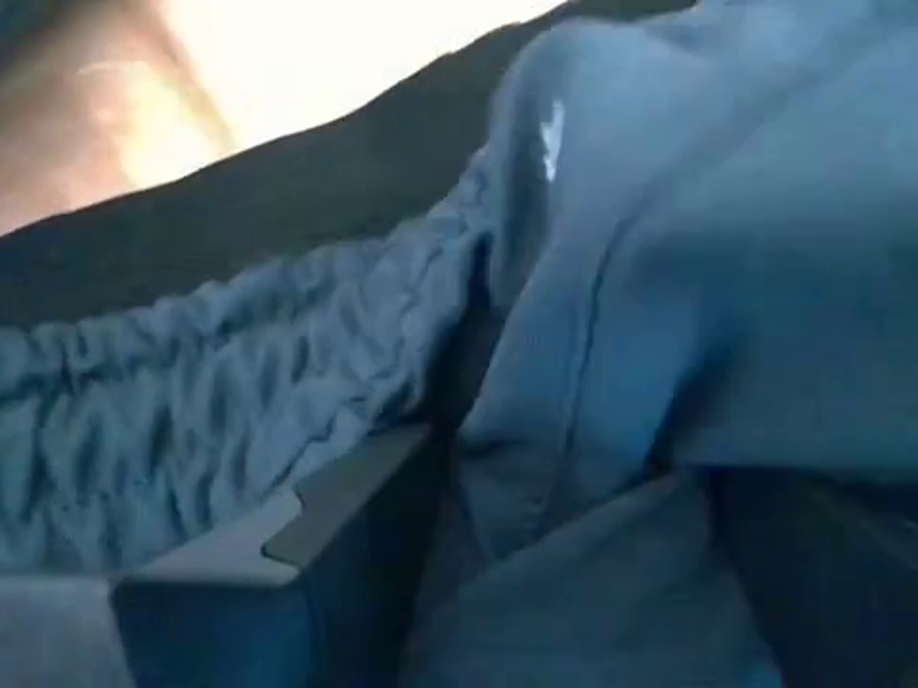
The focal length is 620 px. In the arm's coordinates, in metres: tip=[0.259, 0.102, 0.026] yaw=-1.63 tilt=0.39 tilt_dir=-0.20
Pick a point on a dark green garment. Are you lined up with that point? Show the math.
Dark green garment: at (576, 476)
Going straight down, the gripper lands at: (580, 451)
Error right in the picture: about -0.004 m
Error up in the picture: about -0.001 m
Picture right, in the arm's axes = (cos(yaw), sin(yaw)) = (cos(-1.63), sin(-1.63)) = (-0.059, -0.998)
Picture up, in the arm's axes = (-sin(yaw), cos(yaw)) = (0.998, -0.059)
Move = error right * picture right + error up * picture up = -0.004 * (-0.059, -0.998) + (-0.001) * (0.998, -0.059) = (-0.001, 0.004) m
Goal = tip + move = (0.259, 0.102) + (-0.001, 0.004) = (0.258, 0.106) m
Length of the move = sqrt((-0.001)^2 + 0.004^2) = 0.004 m
Lined up (within 0.02 m)? 0.004 < 0.02, so yes
